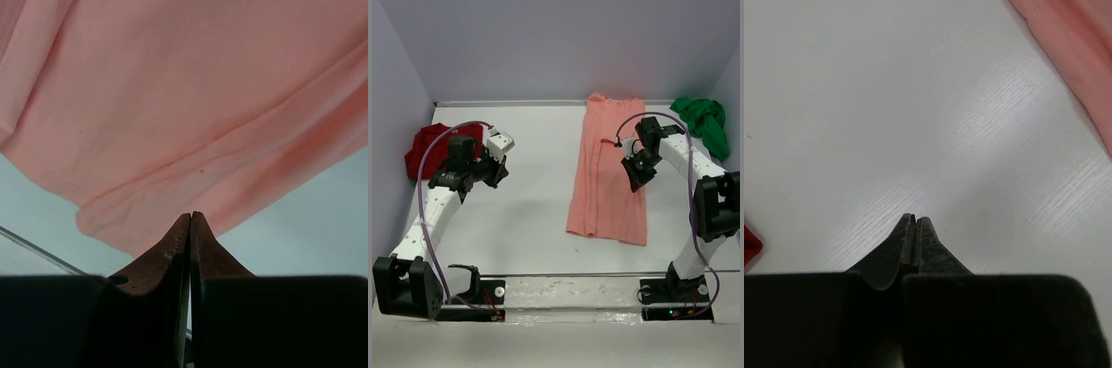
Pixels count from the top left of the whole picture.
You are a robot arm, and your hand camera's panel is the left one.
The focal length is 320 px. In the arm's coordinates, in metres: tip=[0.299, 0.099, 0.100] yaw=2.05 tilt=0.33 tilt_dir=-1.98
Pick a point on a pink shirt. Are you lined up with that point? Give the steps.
Pink shirt: pixel (186, 87)
Where the gripper would land: (217, 146)
Gap right in the picture ≈ -0.019 m
Gap up in the picture ≈ 0.037 m
Picture right, in the arm's axes = (cos(yaw), sin(yaw)) = (cos(2.05), sin(2.05)) = (-0.461, 0.887)
Picture up, in the arm's axes = (-sin(yaw), cos(yaw)) = (-0.887, -0.461)
Move = gap right × picture right + gap up × picture up = -0.019 × (-0.461, 0.887) + 0.037 × (-0.887, -0.461) = (-0.024, -0.034) m
Goal = tip + move = (0.299, 0.099) + (-0.024, -0.034) = (0.275, 0.065) m
Length of the move = √((-0.024)² + (-0.034)²) = 0.042 m
Lined up (within 0.02 m)? 0.042 ≥ 0.02, so no
